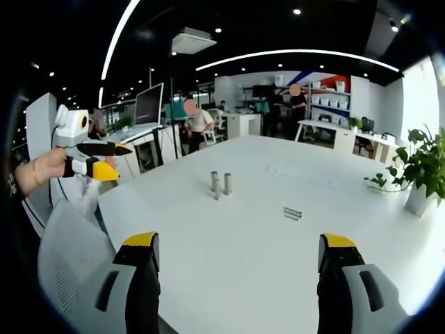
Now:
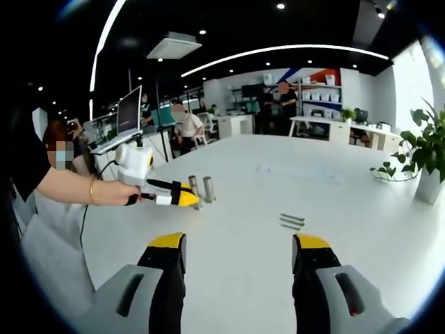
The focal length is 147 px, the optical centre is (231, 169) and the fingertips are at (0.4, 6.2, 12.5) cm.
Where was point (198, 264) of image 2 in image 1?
[214, 249]
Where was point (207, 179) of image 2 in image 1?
[227, 175]
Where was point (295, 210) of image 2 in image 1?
[295, 205]
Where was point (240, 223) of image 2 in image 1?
[252, 212]
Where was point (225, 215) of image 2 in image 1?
[240, 206]
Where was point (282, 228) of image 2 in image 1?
[285, 219]
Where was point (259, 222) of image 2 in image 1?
[267, 212]
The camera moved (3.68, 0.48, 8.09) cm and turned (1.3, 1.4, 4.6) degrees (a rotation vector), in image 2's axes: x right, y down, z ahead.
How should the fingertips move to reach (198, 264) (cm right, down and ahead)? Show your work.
Same point in image 1: (214, 249)
Lens distortion: too large to triangulate
Depth by eye: about 19.7 cm
Right of the camera: about -5.3 cm
Down from the camera: about 15.3 cm
Offset = (right, down, depth) - fingertips = (-5.3, 15.3, 19.7) - (0.4, 6.2, 12.5) = (-5.7, 9.1, 7.2) cm
Between the fingers? no
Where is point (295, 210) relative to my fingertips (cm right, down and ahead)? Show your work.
Same point in image 1: (295, 205)
Lens distortion: small
Without the rotation = (295, 205) rotated by (-1.3, -1.4, -4.6) degrees = (294, 203)
Shift in y = 203 - 210 = -7 px, too small to triangulate
Depth by eye: about 29.9 cm
Right of the camera: about 14.3 cm
Down from the camera: about 9.1 cm
Offset = (right, down, depth) - fingertips = (14.3, 9.1, 29.9) - (0.4, 6.2, 12.5) = (13.9, 2.9, 17.4) cm
Between the fingers? no
